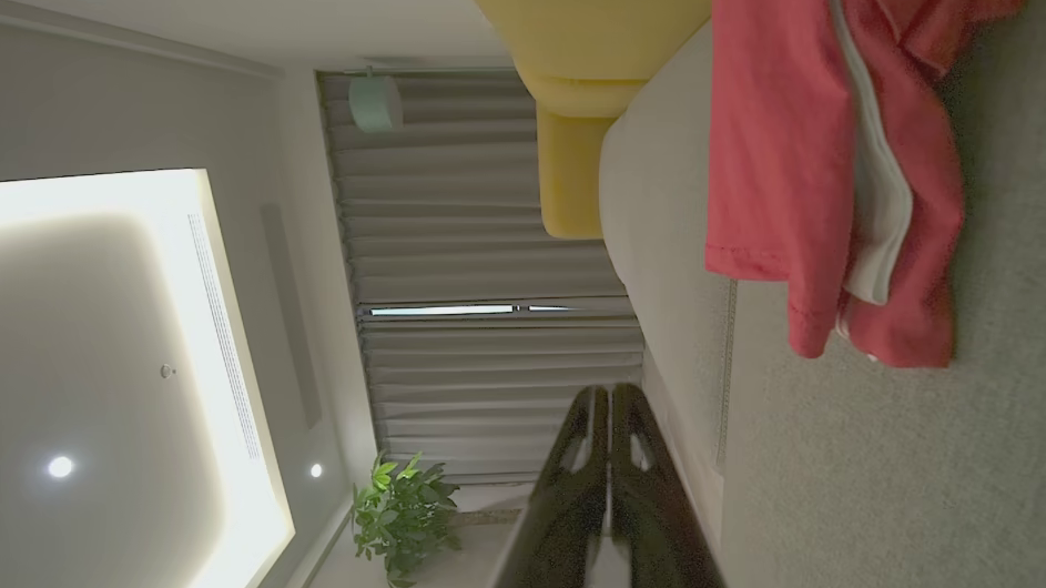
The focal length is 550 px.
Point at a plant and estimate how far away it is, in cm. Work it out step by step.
Pixel: (404, 506)
Edge pixels: (354, 527), (451, 521)
Apparent size = √((451 - 354)² + (527 - 521)²) = 97 px
Real size ≈ 58.8 cm
Distance = focal length · real size / apparent size = 550 · 58.8 / 97 = 333.4 cm
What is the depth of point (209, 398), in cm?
266.4
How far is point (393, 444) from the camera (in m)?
4.180
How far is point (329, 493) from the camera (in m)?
3.975
